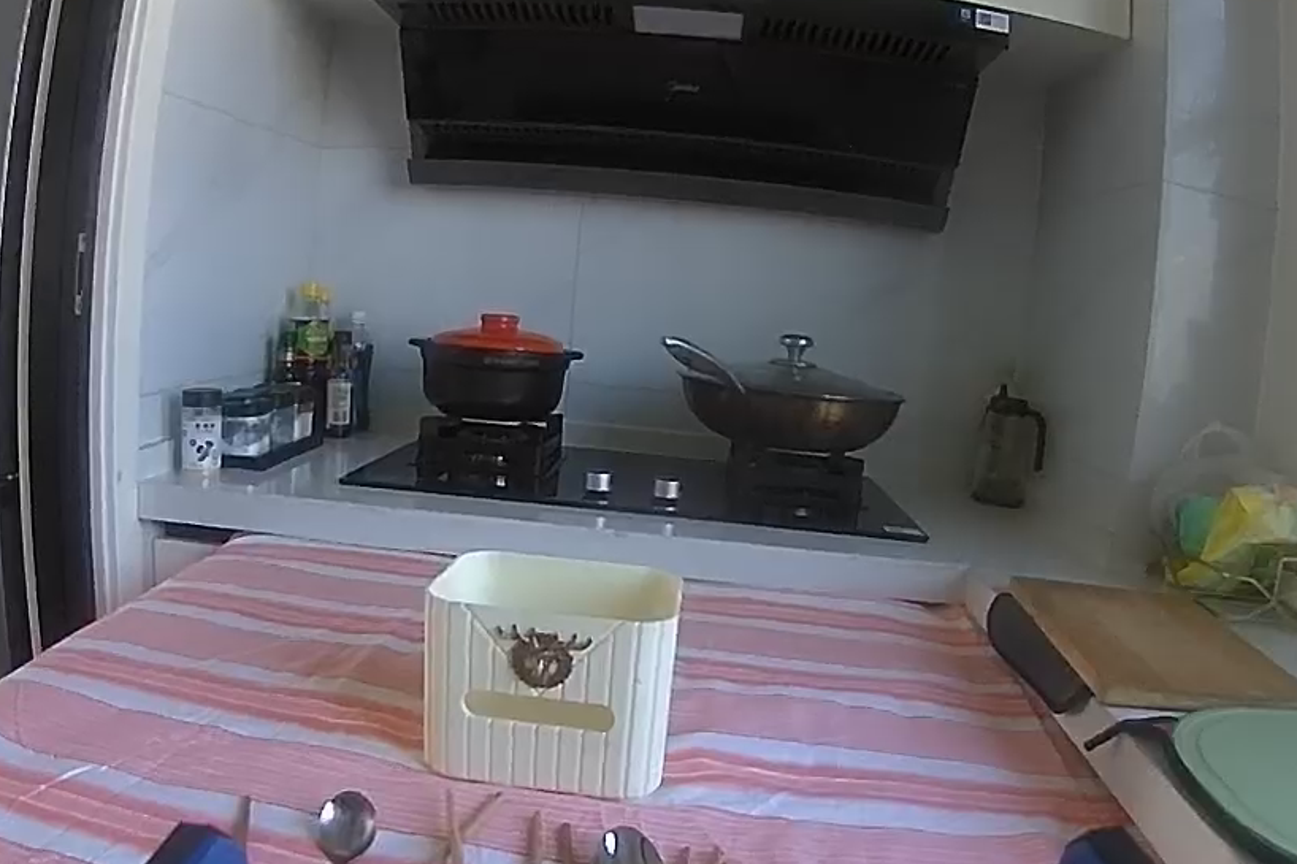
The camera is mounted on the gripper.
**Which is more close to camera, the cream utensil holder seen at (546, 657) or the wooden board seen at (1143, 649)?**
The cream utensil holder sits closer.

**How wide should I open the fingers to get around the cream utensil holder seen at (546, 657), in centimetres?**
roughly 16 cm

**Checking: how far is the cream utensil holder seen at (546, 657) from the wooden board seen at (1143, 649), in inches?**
Estimated: 21 in.

